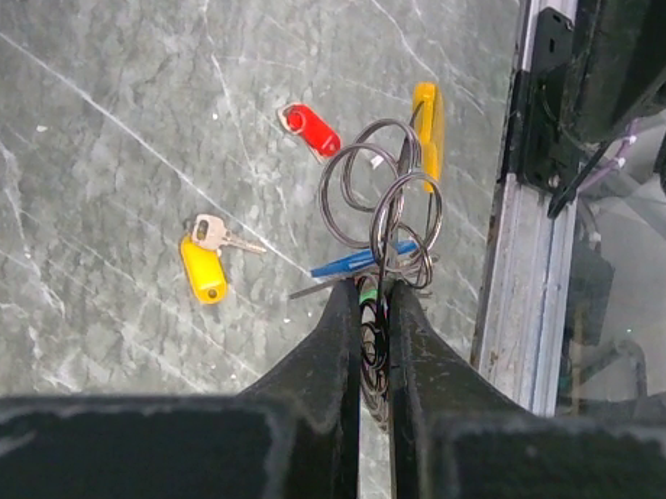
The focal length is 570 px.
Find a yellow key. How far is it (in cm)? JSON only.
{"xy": [201, 262], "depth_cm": 37.8}
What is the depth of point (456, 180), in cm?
50.0
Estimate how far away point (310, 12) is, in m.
0.46
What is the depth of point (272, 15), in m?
0.44
